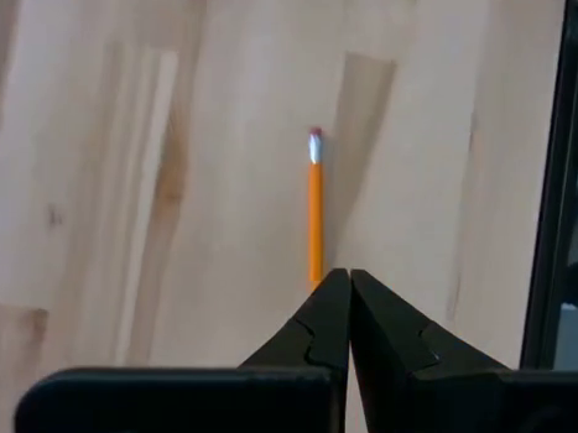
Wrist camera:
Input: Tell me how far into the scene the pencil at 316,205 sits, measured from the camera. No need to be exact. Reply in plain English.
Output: It's about 231mm away.
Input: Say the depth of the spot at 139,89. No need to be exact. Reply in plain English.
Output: Roughly 237mm from the viewpoint.
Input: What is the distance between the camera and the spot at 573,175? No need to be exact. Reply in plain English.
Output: About 242mm.
